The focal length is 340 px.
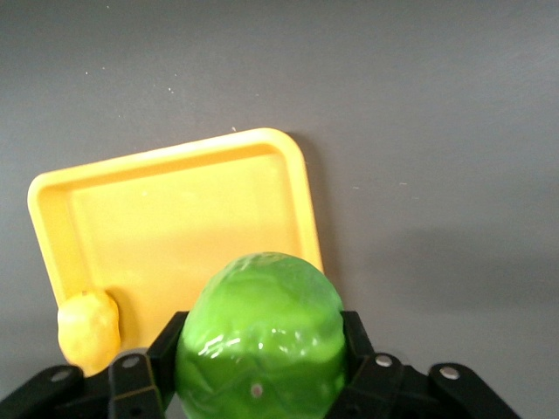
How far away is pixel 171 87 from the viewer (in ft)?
1.120

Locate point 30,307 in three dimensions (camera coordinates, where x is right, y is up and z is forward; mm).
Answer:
(-335, -129, 445)

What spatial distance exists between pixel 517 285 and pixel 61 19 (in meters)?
0.524

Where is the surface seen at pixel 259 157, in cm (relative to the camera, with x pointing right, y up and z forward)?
(-2.1, 5.2, 33.2)

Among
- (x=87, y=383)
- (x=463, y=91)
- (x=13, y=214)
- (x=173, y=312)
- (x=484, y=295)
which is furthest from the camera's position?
(x=13, y=214)

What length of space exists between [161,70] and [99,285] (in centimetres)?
26.5

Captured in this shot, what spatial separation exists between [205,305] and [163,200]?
252 mm

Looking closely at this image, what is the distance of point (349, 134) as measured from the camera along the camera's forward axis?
1.012 ft

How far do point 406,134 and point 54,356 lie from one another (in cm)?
51.6

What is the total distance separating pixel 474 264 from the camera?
303 mm

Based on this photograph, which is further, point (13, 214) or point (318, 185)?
point (13, 214)

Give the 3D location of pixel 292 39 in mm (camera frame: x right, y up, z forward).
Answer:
(9, 156, 305)

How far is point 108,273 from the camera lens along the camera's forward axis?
403mm

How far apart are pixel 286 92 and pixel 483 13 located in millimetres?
171

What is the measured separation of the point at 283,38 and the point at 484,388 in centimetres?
30.2

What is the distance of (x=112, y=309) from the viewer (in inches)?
15.68

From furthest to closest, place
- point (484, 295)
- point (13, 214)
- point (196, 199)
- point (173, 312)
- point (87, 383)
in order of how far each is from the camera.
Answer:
point (13, 214) → point (173, 312) → point (196, 199) → point (484, 295) → point (87, 383)

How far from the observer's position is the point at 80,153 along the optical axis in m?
0.382

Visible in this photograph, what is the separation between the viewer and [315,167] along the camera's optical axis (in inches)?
12.64

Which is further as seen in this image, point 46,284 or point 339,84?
point 46,284

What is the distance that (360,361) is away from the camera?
0.379 feet

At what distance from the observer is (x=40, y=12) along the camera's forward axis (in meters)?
0.362

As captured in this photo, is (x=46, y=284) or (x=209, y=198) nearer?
(x=209, y=198)
